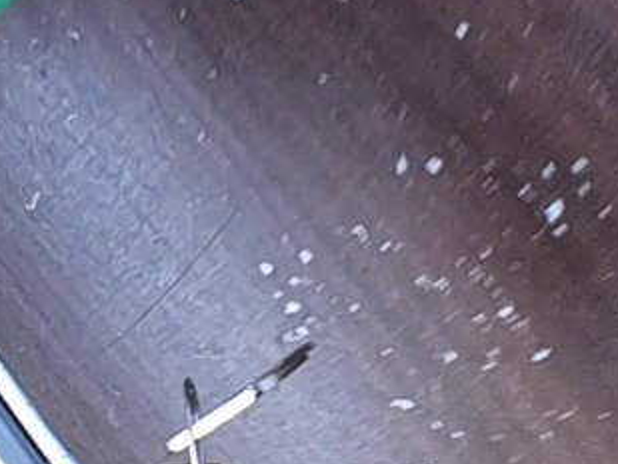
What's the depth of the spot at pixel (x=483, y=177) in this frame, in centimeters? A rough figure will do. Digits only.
20
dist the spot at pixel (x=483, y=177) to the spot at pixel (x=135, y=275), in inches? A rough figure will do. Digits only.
5
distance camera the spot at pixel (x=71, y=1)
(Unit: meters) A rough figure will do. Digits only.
0.22
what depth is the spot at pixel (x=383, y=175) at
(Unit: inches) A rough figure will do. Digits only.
8
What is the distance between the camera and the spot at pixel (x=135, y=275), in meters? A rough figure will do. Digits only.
0.22
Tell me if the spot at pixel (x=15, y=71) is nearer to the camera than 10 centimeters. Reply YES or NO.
NO
